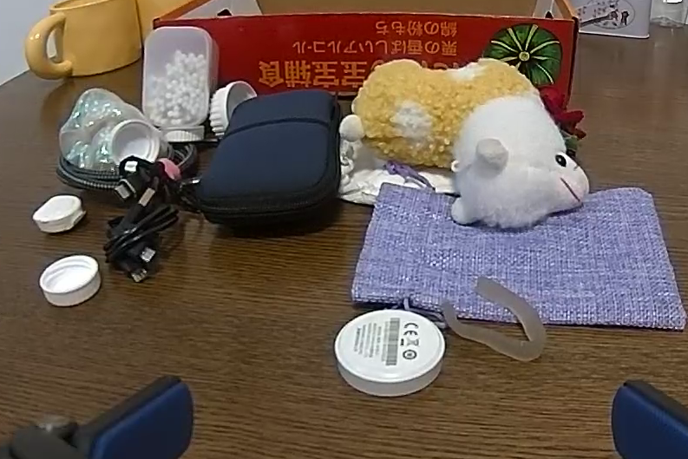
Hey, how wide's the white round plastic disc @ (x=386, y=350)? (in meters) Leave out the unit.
0.039

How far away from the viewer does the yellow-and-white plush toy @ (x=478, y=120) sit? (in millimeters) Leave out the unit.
315

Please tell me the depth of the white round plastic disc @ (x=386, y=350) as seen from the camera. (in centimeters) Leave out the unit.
23.5

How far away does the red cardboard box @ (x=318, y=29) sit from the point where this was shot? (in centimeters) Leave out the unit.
46.1

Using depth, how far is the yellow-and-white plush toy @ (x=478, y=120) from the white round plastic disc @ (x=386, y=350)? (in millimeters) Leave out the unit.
134

